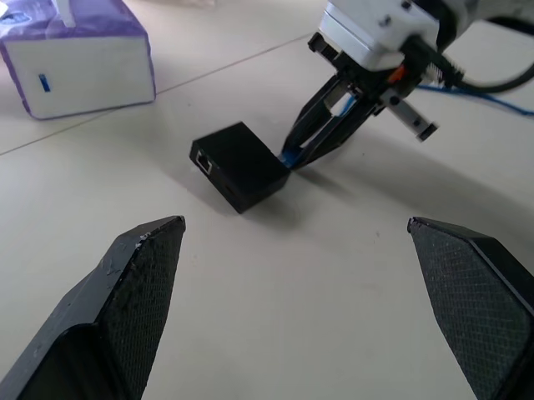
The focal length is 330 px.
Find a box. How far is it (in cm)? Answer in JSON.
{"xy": [242, 166], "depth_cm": 22.9}
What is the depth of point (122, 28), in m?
0.249
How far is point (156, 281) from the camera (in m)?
0.078
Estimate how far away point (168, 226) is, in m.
0.090
